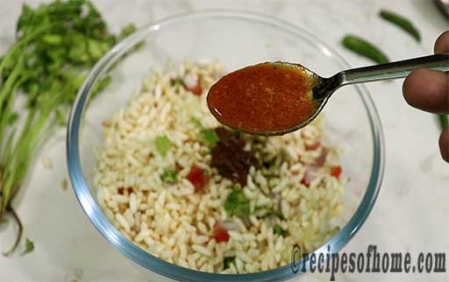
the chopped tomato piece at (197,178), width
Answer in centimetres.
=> 1.2 centimetres
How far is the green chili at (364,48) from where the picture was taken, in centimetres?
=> 55.5 centimetres
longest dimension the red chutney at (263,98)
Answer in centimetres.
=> 5.1 centimetres
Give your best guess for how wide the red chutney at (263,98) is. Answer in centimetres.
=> 3.3 centimetres
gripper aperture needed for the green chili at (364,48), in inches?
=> 0.4 inches
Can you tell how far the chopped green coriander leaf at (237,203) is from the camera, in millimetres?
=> 470 millimetres
